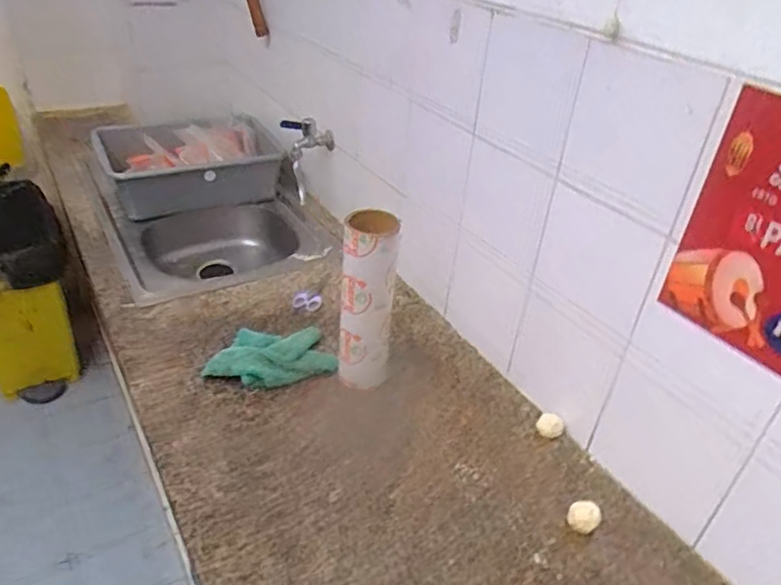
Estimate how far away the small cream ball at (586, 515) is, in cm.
85.2
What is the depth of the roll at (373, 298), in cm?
100.4
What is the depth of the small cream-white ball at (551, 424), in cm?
100.0
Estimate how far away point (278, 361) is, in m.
1.07
